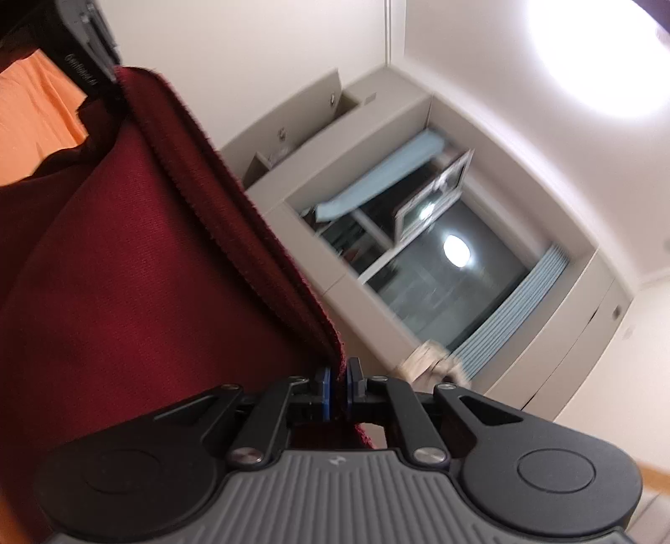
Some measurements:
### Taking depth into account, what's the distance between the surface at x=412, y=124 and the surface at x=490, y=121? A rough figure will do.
Approximately 0.7 m.

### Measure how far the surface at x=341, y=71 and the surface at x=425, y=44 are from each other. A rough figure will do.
Approximately 0.8 m.

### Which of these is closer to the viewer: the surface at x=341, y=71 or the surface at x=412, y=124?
The surface at x=341, y=71.

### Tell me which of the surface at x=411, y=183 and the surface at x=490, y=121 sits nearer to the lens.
The surface at x=490, y=121.

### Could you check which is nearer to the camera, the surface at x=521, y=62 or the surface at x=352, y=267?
The surface at x=521, y=62.

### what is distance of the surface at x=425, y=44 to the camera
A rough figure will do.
Approximately 1.9 m.

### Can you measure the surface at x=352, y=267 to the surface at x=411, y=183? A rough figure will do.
Approximately 0.9 m.

